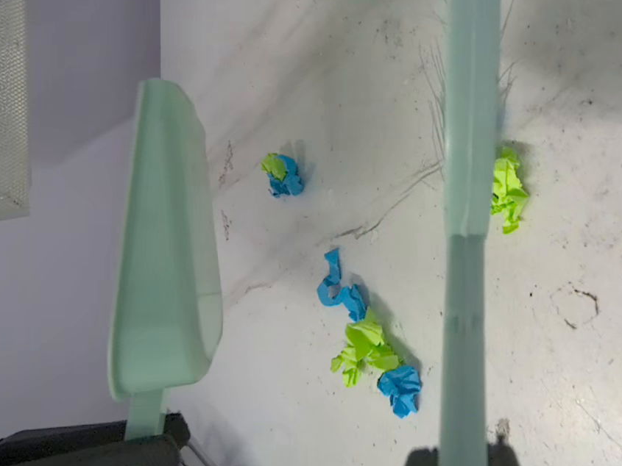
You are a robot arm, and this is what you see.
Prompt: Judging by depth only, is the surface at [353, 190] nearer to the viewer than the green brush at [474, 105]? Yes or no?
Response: No.

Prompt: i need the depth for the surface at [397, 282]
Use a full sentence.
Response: The camera sees the surface at [397, 282] at a depth of 32.1 centimeters.

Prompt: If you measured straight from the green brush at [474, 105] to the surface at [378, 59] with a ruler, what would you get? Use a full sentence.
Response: From the green brush at [474, 105] to the surface at [378, 59] it is 24.6 centimeters.

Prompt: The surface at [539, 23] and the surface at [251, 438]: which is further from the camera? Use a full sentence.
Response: Of the surface at [539, 23] and the surface at [251, 438], the one with the larger depth is the surface at [251, 438].

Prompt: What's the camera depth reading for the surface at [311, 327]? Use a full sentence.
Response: The camera sees the surface at [311, 327] at a depth of 41.1 centimeters.

